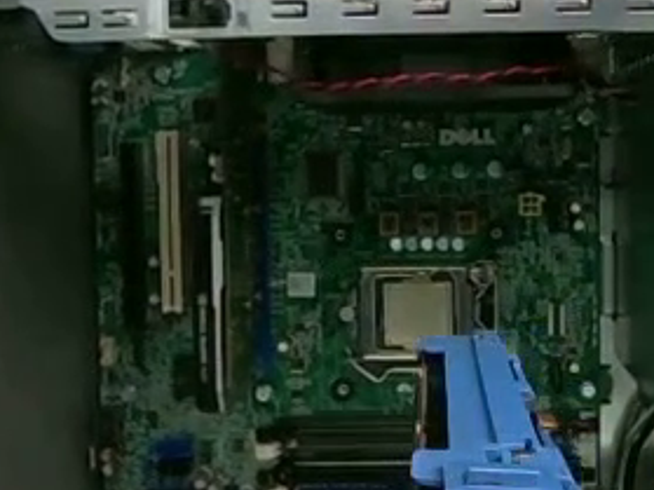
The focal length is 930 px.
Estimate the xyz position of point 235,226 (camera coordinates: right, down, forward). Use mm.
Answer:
(-37, -8, 395)

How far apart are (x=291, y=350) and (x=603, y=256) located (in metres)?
0.16

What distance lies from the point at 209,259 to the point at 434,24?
0.494 ft

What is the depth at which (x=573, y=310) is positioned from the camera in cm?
43.9

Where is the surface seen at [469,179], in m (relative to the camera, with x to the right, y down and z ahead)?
(0.068, -0.031, 0.439)

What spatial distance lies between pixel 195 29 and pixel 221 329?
0.454ft

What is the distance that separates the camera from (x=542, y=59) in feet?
0.97

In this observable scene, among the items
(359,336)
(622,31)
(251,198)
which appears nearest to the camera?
(622,31)

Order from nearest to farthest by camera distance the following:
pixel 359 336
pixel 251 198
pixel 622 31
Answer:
pixel 622 31, pixel 251 198, pixel 359 336

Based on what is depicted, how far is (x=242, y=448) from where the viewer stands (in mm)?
463

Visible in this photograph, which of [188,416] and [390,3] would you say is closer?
[390,3]

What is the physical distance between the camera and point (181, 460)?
1.515 ft

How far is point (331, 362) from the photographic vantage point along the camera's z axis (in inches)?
17.91

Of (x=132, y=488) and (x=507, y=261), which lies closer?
(x=507, y=261)

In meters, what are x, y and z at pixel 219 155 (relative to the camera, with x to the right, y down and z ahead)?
(-0.044, -0.037, 0.389)

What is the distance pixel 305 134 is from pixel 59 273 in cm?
12.7

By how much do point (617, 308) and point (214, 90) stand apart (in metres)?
0.22

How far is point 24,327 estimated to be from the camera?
35.9 cm

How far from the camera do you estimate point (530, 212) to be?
42.9cm

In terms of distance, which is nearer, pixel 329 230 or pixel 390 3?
pixel 390 3

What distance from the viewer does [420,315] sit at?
44.3cm

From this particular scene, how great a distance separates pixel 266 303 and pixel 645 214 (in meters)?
0.18

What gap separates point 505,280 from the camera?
1.447 feet
